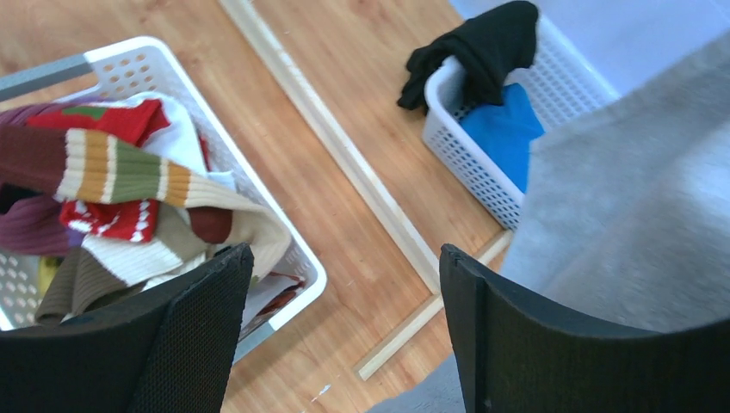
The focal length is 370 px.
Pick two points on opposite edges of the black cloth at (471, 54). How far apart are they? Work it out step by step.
Physical size ~ 17.0 cm
Edge pixels: (410, 58), (535, 51)
Apparent size = sqrt((535 - 410)**2 + (58 - 51)**2) = 125 px
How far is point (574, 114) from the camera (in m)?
0.55
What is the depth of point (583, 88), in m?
0.53
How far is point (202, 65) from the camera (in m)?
0.45
